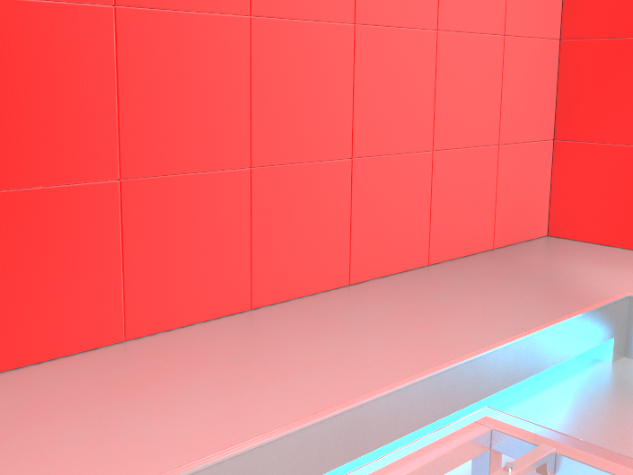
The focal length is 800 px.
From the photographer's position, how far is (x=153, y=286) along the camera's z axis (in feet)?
8.17

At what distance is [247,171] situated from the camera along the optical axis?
2.68 metres

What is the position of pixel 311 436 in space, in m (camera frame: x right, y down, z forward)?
(-0.01, 0.47, 1.91)

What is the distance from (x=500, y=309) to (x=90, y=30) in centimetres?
166

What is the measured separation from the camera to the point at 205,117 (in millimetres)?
2527

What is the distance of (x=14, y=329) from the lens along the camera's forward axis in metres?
2.19

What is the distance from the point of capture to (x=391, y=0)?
3.05 metres

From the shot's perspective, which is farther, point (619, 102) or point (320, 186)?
point (619, 102)

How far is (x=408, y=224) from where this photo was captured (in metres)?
3.34

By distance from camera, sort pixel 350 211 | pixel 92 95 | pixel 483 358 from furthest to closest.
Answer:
pixel 350 211 > pixel 483 358 > pixel 92 95

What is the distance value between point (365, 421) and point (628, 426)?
3.15ft

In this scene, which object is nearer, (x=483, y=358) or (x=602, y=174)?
(x=483, y=358)

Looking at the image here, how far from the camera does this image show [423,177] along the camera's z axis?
3.36 m

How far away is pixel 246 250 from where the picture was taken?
8.97ft

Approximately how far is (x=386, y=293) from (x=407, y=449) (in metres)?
2.23

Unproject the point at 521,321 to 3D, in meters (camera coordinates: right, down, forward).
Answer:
(0.69, 0.28, 2.71)

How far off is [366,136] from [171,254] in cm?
96

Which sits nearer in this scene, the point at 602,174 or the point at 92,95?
the point at 92,95

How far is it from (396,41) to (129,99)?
1218mm

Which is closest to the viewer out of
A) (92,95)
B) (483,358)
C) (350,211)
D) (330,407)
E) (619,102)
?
(330,407)

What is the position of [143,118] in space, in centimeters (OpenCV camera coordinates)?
(-52, -35, 237)

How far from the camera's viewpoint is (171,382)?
7.01ft

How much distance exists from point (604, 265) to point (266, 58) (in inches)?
72.0
